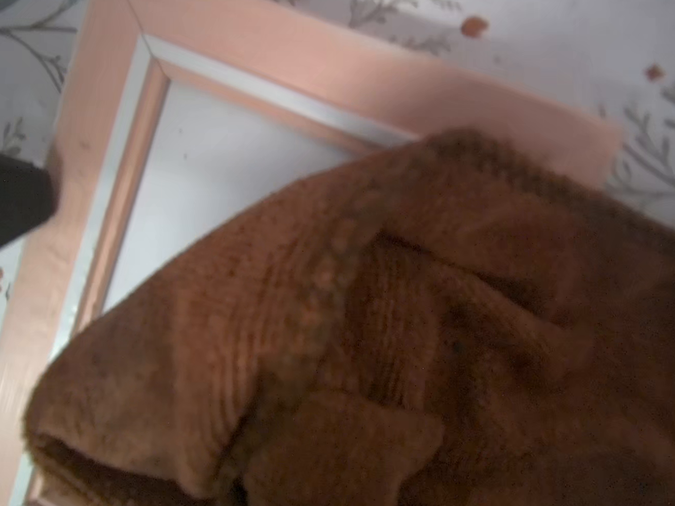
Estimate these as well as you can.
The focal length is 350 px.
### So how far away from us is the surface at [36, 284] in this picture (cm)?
10.1 cm.

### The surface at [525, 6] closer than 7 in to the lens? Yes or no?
Yes.

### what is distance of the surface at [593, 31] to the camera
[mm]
101 mm.

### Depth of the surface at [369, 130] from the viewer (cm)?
9.7 cm.

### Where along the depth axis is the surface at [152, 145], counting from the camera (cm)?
11.5 cm.

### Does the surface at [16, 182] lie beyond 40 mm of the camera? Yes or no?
Yes.

